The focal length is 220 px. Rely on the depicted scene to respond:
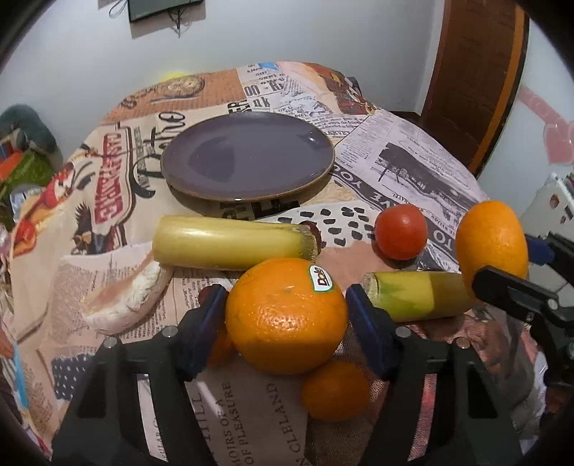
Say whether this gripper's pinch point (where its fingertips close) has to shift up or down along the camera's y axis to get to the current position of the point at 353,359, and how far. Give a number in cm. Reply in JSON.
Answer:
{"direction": "down", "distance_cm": 4.6}

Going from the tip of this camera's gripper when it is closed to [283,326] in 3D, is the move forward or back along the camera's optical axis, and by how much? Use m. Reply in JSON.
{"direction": "back", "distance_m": 0.042}

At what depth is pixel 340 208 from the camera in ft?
0.66

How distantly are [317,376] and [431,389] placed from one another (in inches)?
3.54

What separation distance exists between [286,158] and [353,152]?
9.1cm

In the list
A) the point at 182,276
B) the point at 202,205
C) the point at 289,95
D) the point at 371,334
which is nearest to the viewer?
the point at 371,334

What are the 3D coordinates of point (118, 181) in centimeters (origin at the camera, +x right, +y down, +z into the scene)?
(-20.8, -6.1, 20.7)

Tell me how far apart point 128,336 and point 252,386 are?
3.83 inches

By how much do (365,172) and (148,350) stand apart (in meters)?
0.26

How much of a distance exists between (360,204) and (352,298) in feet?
0.42

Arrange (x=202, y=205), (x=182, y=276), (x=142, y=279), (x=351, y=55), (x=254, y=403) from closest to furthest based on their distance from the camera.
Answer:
(x=254, y=403), (x=142, y=279), (x=182, y=276), (x=202, y=205), (x=351, y=55)

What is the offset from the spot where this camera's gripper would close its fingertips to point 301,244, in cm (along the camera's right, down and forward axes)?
(0.9, -2.6, 0.9)

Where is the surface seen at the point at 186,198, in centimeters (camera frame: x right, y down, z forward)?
(-9.8, -3.1, 19.6)

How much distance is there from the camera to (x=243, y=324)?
0.303ft

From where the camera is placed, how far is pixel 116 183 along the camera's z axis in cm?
20.5

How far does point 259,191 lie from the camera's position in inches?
7.42

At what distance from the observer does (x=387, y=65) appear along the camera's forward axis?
124.8cm

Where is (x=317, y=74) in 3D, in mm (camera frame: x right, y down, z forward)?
(75, -394, 449)

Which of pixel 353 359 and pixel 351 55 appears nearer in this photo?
pixel 353 359

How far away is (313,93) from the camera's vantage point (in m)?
0.36

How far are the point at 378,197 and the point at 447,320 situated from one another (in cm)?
14.3

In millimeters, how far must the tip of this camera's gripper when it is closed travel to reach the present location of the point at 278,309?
39

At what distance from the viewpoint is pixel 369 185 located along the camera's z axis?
231 mm

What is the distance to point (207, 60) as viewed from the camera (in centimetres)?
88.8

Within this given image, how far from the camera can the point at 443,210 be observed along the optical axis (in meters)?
0.21

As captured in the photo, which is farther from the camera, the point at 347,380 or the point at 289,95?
the point at 289,95

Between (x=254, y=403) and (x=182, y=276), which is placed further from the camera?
(x=182, y=276)
